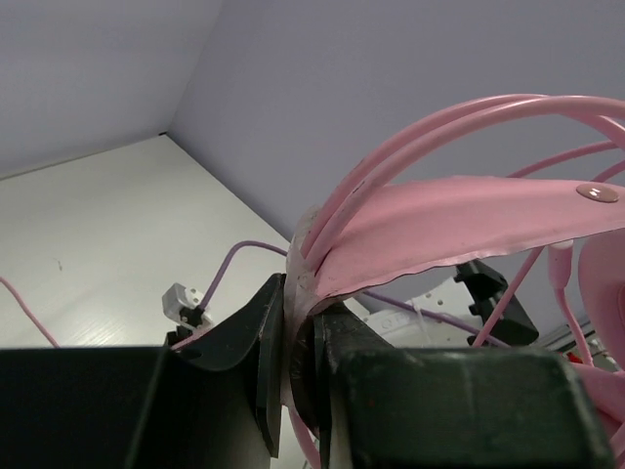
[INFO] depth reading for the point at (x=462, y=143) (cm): 75
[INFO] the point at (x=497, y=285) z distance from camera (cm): 48
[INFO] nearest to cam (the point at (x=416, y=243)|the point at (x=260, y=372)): point at (x=260, y=372)
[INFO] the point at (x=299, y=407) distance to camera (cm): 11
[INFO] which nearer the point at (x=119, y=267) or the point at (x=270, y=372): point at (x=270, y=372)
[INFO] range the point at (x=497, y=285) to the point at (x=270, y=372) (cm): 46
